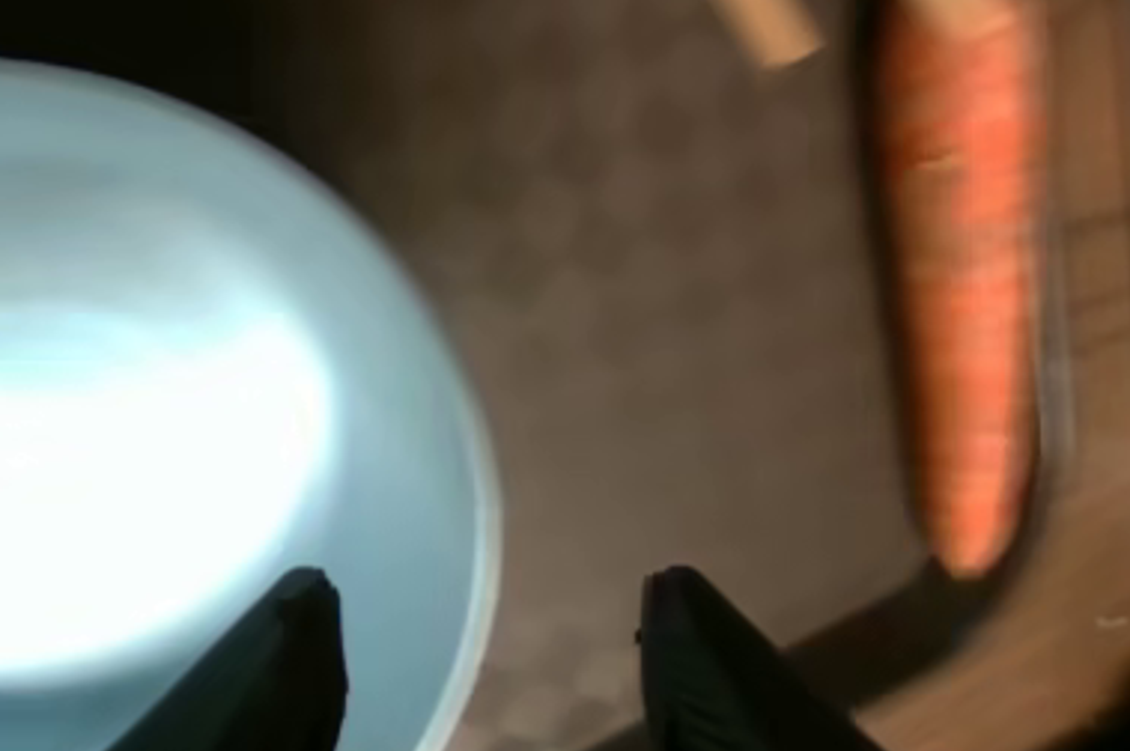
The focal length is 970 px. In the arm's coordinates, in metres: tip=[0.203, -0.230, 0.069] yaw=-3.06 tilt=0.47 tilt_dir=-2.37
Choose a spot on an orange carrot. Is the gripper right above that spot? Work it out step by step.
Orange carrot: pixel (961, 117)
Going straight down, the gripper lands at: (334, 438)
Error right in the image ≈ 0.115 m
Error up in the image ≈ 0.051 m
Image right, in the arm's axes = (cos(yaw), sin(yaw)) = (cos(-3.06), sin(-3.06)) = (-0.997, -0.082)
Image up, in the arm's axes = (-sin(yaw), cos(yaw)) = (0.082, -0.997)
Move = error right × image right + error up × image up = 0.115 × (-0.997, -0.082) + 0.051 × (0.082, -0.997) = (-0.110, -0.060) m
Goal = tip + move = (0.203, -0.230) + (-0.110, -0.060) = (0.093, -0.290) m
Distance to move = √((-0.110)² + (-0.060)²) = 0.125 m
Lined up (within 0.02 m)? 0.125 ≥ 0.02, so no
